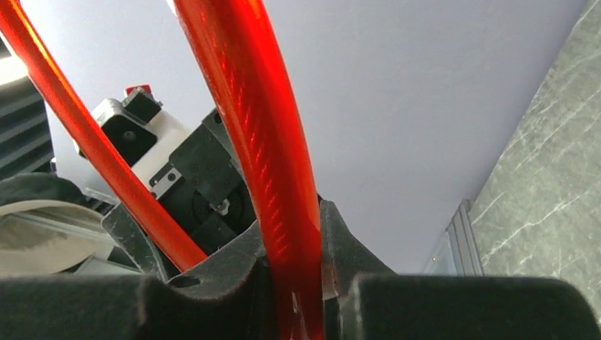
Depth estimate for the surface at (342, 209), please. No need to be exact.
Roughly 31 inches from the viewpoint.
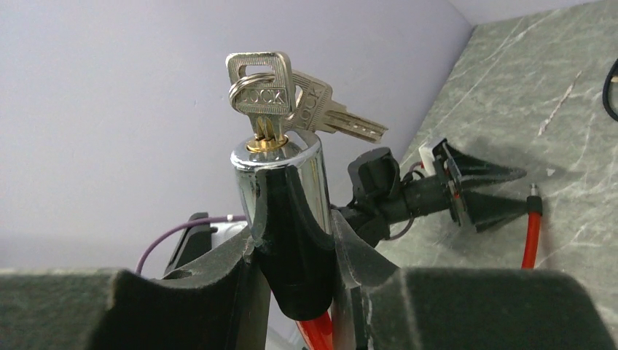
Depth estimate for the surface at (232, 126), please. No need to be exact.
Roughly 25 inches from the viewpoint.
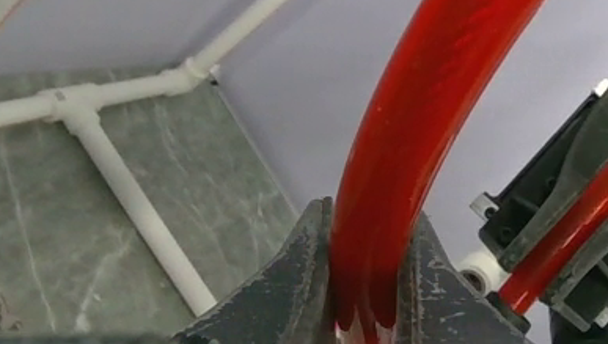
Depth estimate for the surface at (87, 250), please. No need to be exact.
Roughly 28 inches from the viewpoint.
